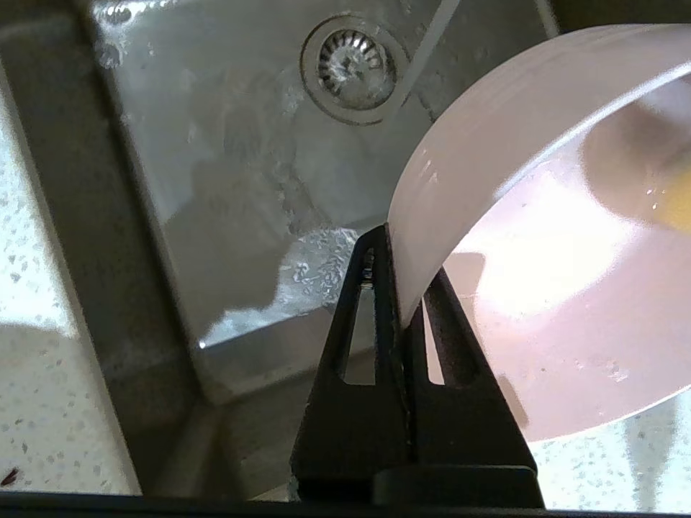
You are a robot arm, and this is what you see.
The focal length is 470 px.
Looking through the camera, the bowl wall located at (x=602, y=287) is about 0.185 metres away.
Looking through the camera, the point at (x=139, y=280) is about 0.342 metres away.
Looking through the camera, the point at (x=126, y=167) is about 0.417 metres away.
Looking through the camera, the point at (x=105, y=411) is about 0.208 metres away.
